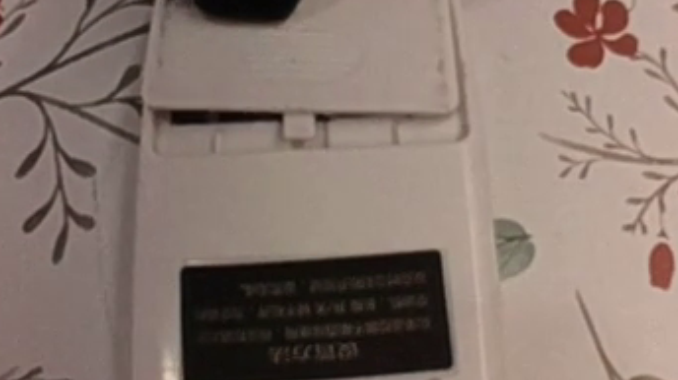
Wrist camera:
Query: From this photo, how wide is the black label @ 343,317?
(a) 1.6 centimeters
(b) 2.8 centimeters
Result: a
Query: Longest visible extent of the black label @ 343,317?
(a) 3.6 centimeters
(b) 0.5 centimeters
(c) 1.8 centimeters
(d) 0.9 centimeters
Result: a
